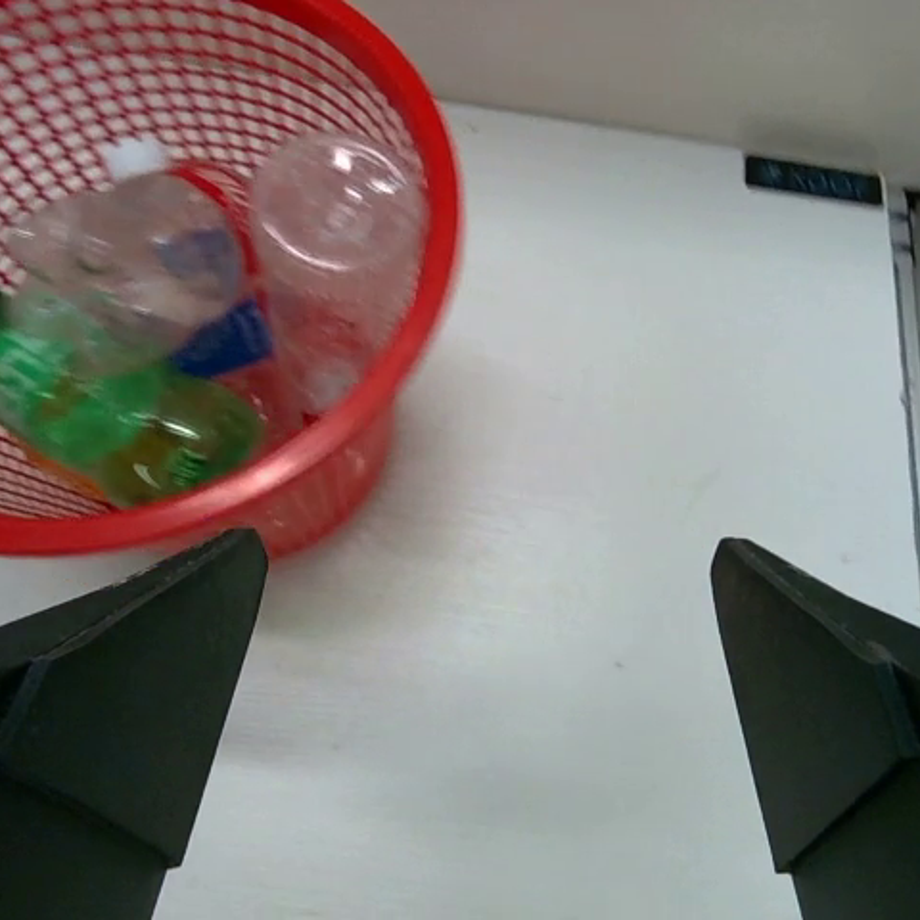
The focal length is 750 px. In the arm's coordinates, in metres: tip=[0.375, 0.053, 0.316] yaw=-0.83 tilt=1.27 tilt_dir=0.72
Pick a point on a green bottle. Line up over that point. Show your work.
Green bottle: at (87, 393)
Where the gripper would land: (469, 697)
Error right in the image ≈ -0.145 m
Error up in the image ≈ 0.087 m
Image right, in the arm's axes = (cos(yaw), sin(yaw)) = (cos(-0.83), sin(-0.83)) = (0.675, -0.738)
Image up, in the arm's axes = (-sin(yaw), cos(yaw)) = (0.738, 0.675)
Move = error right * image right + error up * image up = -0.145 * (0.675, -0.738) + 0.087 * (0.738, 0.675) = (-0.034, 0.166) m
Goal = tip + move = (0.375, 0.053) + (-0.034, 0.166) = (0.341, 0.219) m
Length of the move = sqrt((-0.034)^2 + 0.166^2) = 0.169 m
Lined up to begin with (within 0.02 m)? 0.169 >= 0.02, so no
